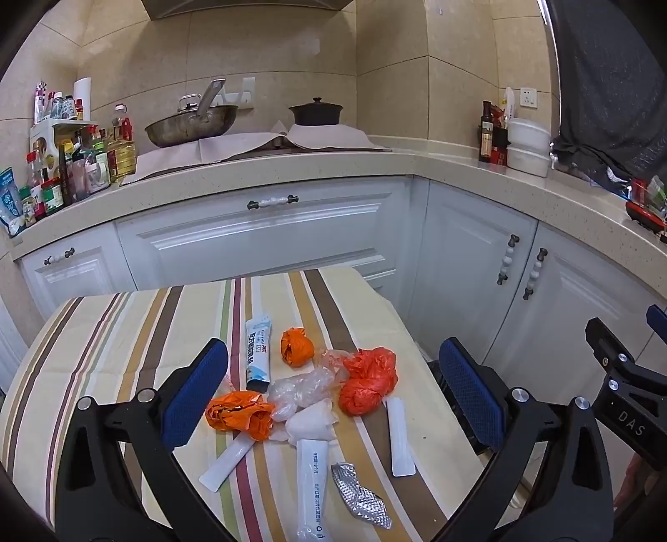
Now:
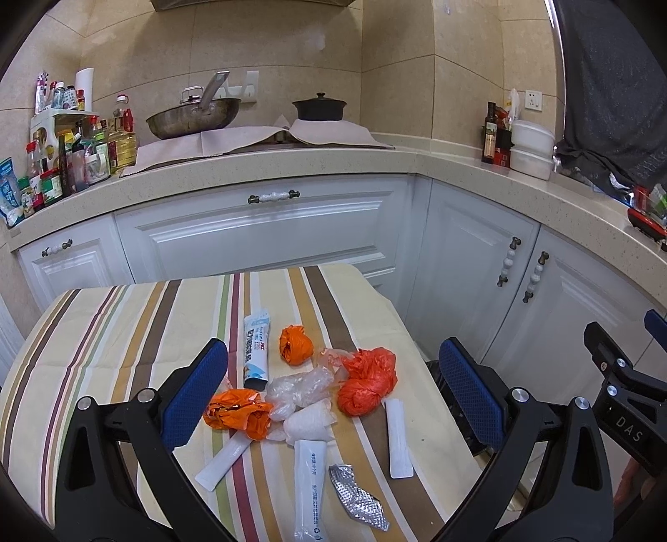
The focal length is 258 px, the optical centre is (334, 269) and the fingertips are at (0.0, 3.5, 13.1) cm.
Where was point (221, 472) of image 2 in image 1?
[224, 473]
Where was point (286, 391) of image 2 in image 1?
[288, 391]
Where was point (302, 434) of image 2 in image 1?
[304, 434]
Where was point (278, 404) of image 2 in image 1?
[280, 404]
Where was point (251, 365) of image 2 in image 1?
[253, 368]
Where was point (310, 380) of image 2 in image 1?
[311, 380]
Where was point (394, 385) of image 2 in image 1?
[395, 384]
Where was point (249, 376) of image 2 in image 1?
[251, 378]
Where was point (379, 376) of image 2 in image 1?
[379, 375]
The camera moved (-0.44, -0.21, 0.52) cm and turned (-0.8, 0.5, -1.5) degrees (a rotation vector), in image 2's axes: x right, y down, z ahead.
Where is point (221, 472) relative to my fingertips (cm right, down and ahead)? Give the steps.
In image 1: (224, 473)
Lens distortion: too large to triangulate
Depth by eye ≈ 17.1 cm
Right of the camera ≈ -10.9 cm
Down from the camera ≈ 19.5 cm
Offset = (right, down, depth) - fingertips = (-10.9, 19.5, 17.1) - (0.0, 3.5, 13.1) = (-10.9, 16.0, 4.0) cm
Between the fingers? no
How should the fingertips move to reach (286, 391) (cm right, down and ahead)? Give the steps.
In image 1: (288, 391)
Lens distortion: small
Corrected for the turn = (288, 391) rotated by (0.8, -0.5, 1.5) degrees = (283, 386)
Disparity in y = 386 - 391 = -5 px, too small to triangulate
Depth by eye ≈ 23.1 cm
Right of the camera ≈ -4.7 cm
Down from the camera ≈ 12.0 cm
Offset = (right, down, depth) - fingertips = (-4.7, 12.0, 23.1) - (0.0, 3.5, 13.1) = (-4.7, 8.5, 10.0) cm
Between the fingers? no
